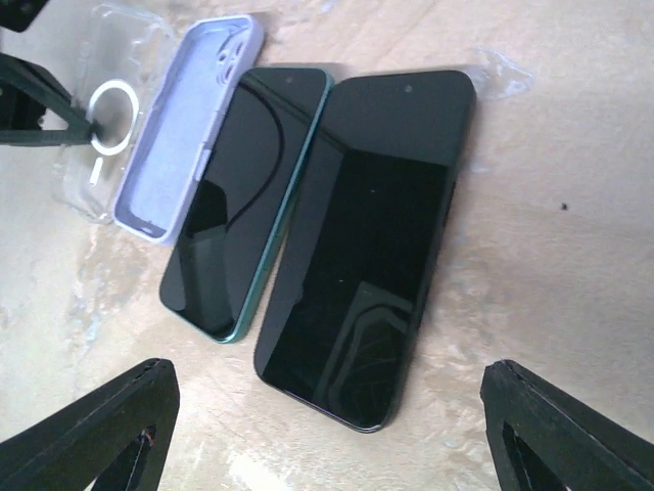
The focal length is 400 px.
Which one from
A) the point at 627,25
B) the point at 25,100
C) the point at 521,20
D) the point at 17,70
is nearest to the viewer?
the point at 627,25

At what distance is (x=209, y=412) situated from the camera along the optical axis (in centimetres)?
19.8

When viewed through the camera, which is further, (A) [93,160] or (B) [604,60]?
(A) [93,160]

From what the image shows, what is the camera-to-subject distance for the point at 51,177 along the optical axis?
364mm

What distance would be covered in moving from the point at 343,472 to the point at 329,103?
0.529ft

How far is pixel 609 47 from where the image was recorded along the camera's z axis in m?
0.143

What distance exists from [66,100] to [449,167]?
30.7cm

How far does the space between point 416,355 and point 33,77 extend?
1.066 feet

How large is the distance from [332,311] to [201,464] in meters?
0.105

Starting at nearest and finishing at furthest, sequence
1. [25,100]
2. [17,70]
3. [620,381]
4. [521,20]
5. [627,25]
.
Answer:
[620,381], [627,25], [521,20], [17,70], [25,100]

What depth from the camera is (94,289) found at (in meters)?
0.280

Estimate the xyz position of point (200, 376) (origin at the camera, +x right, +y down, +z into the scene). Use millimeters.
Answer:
(-66, 69, 207)

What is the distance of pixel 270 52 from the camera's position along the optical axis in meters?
0.243

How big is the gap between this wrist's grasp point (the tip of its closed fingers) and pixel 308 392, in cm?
7.5

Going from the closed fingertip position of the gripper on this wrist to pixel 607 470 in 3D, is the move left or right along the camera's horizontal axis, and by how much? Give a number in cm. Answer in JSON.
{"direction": "right", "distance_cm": 3.8}

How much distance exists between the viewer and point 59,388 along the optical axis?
0.274m

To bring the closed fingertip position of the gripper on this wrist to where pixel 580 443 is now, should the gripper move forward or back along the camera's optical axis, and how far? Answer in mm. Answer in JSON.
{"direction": "back", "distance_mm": 36}

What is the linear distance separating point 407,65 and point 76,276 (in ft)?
0.899

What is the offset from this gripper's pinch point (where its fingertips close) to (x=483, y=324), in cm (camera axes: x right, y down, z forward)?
(5.5, -0.4, 4.6)

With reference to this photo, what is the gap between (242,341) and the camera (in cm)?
19.8

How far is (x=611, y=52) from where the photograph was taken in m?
0.142

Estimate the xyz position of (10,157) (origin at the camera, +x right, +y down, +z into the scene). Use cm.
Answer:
(-34.6, -9.4, 43.3)

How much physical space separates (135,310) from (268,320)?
115 mm

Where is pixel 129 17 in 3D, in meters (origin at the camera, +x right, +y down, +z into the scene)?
(-0.181, -0.206, 0.361)

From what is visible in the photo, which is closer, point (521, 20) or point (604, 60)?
point (604, 60)

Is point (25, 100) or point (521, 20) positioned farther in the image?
point (25, 100)

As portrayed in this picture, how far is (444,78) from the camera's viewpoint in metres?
0.164
